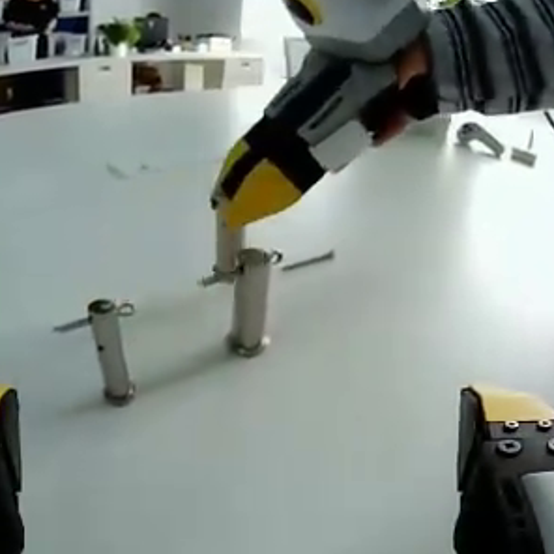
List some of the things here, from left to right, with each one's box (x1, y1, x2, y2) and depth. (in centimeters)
- white storage bin: [7, 36, 39, 64], 269.5 cm
- white storage bin: [58, 34, 86, 56], 434.0 cm
- metal cylindrical pin: [88, 299, 135, 406], 16.5 cm
- green potted plant: [99, 17, 140, 56], 300.2 cm
- metal cylindrical pin: [228, 249, 279, 357], 22.6 cm
- gray office chair: [284, 37, 309, 79], 166.3 cm

